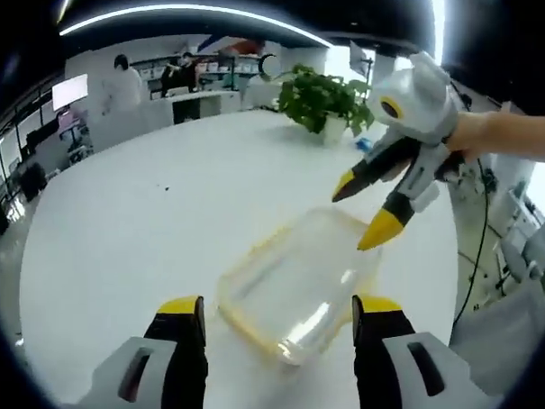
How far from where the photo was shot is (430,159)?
0.428ft

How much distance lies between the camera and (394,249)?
28.2 centimetres

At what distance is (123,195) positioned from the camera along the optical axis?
345mm

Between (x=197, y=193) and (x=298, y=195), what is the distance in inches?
8.13

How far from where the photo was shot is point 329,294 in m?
0.22

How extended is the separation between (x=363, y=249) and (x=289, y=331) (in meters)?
0.12

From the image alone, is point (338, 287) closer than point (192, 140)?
Yes

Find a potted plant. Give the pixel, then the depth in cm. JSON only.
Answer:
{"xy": [325, 101], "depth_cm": 54.5}

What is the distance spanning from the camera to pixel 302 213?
0.34 meters

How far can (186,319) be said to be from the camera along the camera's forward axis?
0.07m

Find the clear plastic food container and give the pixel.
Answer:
(295, 285)

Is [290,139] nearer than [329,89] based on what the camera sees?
No

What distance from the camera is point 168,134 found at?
27.52 inches

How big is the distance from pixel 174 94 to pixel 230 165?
4.05 metres

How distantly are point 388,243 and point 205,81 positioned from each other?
4907 millimetres

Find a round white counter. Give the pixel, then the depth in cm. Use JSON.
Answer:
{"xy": [120, 253], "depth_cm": 22.6}

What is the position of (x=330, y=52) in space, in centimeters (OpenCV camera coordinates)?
(160.3, -437.4, 400.8)

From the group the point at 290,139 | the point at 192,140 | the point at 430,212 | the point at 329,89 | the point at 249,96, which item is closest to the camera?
the point at 430,212

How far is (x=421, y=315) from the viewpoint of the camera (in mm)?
176

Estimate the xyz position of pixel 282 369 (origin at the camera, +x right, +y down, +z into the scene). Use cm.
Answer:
(0.8, 16.8, 14.0)
